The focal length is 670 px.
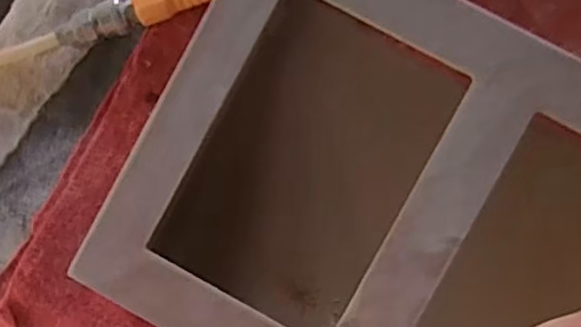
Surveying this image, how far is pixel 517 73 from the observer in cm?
30.6

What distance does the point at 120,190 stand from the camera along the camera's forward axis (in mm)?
310

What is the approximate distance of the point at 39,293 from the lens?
422 mm

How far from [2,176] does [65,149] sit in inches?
1.81

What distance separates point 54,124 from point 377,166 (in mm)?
215

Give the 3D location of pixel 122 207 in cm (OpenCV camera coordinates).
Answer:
(-7.9, 2.1, 30.9)

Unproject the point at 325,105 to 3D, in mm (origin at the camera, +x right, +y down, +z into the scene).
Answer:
(21, -35, 417)

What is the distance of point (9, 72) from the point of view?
456mm

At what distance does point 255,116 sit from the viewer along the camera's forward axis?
0.42 m

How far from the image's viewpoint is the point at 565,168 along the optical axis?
0.41 m

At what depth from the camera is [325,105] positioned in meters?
0.42

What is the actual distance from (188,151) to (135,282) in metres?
0.07

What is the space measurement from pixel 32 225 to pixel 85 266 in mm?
142

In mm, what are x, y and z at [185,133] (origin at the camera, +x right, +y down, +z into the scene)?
(-49, -13, 310)

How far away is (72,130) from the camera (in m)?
0.44

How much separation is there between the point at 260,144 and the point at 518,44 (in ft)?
0.56

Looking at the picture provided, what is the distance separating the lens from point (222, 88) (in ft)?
1.02

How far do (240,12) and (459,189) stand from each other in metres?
0.13
